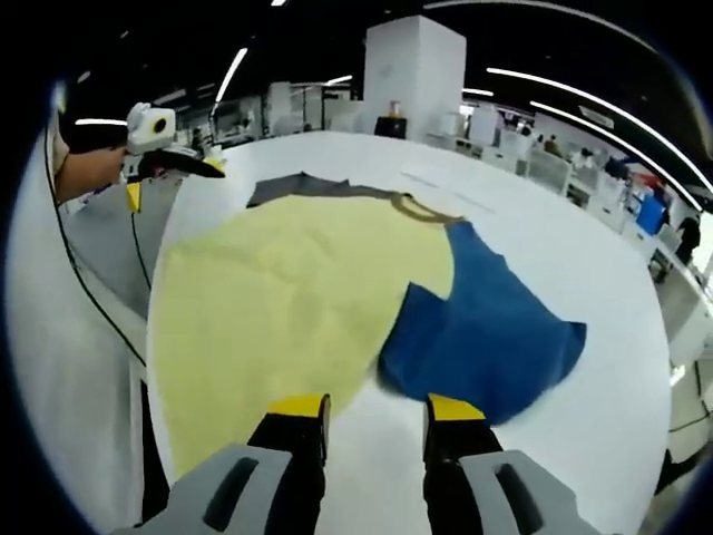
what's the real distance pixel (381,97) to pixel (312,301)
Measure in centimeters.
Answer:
342.4 cm.
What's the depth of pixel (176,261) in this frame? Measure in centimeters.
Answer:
25.0 cm.
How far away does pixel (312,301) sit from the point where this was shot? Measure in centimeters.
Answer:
20.2 cm.
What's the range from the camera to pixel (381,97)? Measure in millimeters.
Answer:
2461 mm.
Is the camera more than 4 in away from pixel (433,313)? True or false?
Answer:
True.
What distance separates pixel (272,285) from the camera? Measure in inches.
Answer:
8.6 in.
